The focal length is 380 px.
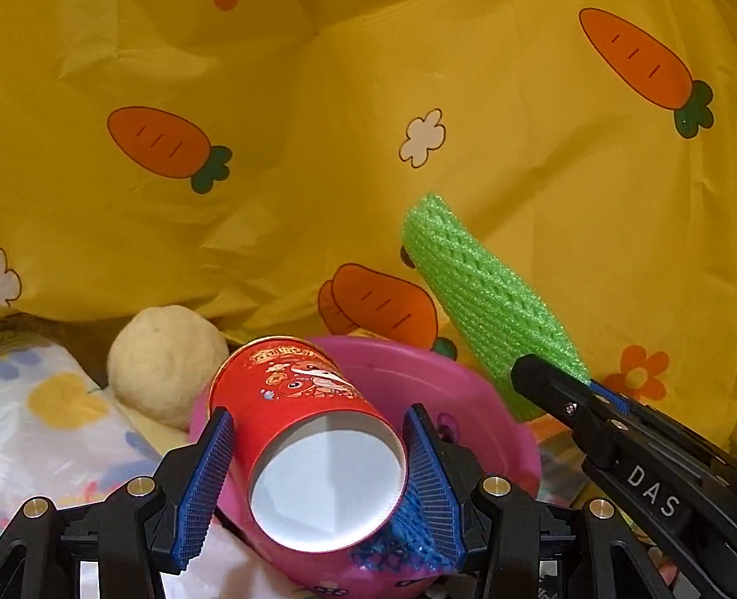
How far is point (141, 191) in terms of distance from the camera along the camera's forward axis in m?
0.382

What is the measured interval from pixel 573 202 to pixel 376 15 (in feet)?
1.043

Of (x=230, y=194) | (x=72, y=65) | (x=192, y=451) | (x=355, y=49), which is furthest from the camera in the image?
(x=230, y=194)

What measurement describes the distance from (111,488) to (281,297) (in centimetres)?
37.4

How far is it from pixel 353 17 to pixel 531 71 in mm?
235

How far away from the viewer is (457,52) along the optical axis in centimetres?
34.5

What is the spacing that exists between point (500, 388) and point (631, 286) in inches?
10.31

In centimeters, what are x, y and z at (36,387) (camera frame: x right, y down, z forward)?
(-29.7, 7.6, 23.5)

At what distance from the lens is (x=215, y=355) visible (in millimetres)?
373

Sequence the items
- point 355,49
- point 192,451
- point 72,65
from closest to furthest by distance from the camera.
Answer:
point 192,451, point 72,65, point 355,49

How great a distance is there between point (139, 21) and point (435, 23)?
332mm

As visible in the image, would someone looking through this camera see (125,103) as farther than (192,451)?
Yes

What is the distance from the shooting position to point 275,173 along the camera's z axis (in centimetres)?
48.4

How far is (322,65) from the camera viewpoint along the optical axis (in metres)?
0.426

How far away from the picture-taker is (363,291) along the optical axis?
459 millimetres

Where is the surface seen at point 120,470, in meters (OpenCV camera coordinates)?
(-0.181, 0.127, 0.214)

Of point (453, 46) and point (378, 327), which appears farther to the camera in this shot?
point (378, 327)

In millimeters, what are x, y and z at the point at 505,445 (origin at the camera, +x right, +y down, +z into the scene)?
(109, 110, 263)

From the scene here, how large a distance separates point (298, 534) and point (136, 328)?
1.092 ft

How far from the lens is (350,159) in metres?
0.444

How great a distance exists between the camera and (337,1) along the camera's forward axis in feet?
1.197

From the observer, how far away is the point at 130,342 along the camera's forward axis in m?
0.333

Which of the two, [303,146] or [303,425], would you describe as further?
[303,146]
